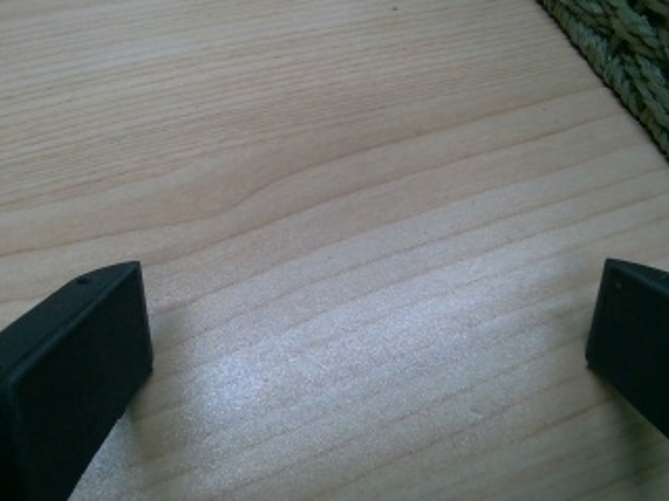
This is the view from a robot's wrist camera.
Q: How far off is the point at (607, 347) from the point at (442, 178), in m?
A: 0.056 m
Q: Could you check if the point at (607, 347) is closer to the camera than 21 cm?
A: yes
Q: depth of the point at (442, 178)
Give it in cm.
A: 12.1 cm
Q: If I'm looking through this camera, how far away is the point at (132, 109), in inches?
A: 5.0 in
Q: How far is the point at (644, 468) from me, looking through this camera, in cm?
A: 8.7 cm
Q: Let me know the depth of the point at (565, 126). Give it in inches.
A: 5.1 in
